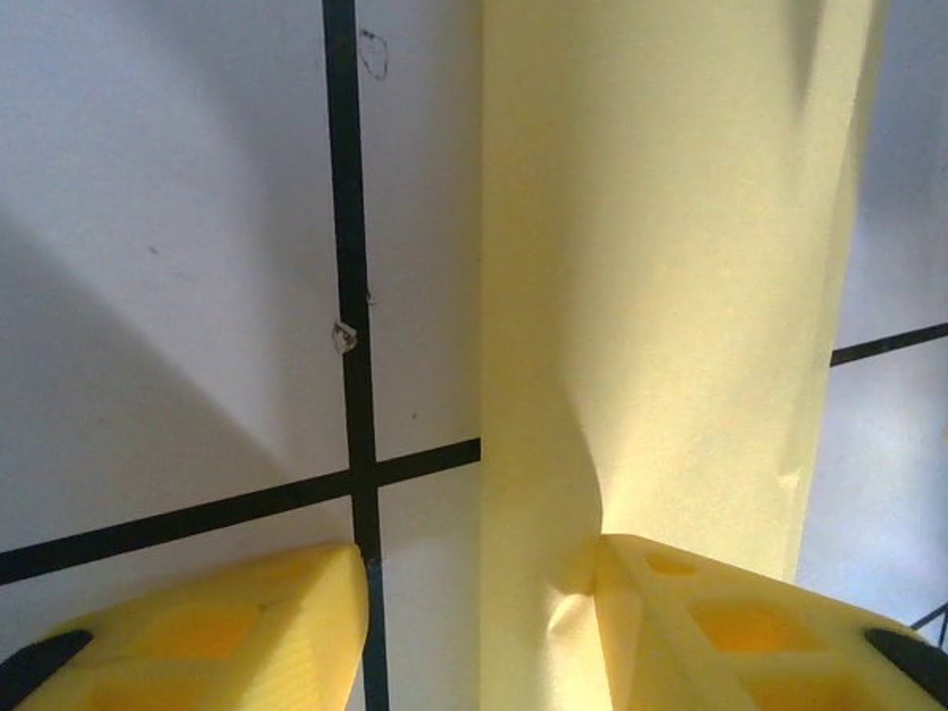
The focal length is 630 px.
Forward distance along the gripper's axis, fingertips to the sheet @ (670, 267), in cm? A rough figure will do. 3
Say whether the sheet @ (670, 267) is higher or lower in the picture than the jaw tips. higher
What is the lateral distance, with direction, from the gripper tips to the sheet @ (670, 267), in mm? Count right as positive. +32
